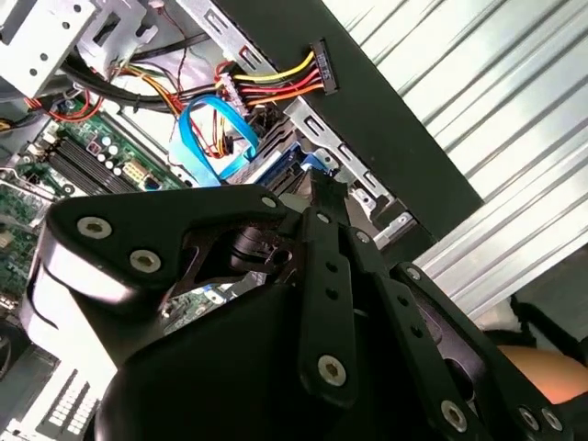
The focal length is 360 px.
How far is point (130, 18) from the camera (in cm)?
26.4
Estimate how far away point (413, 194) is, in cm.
20.8
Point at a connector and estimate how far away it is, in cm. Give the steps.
Pixel: (319, 46)
Edge pixels: (317, 41), (332, 93)
Size in pixels = sqrt((332 - 317)**2 + (93 - 41)**2) = 54 px
Physical size ~ 2.3 cm
Distance = focal length * physical size / size in pixels = 360 * 2.3 / 54 = 15.3 cm
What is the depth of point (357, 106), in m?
0.186
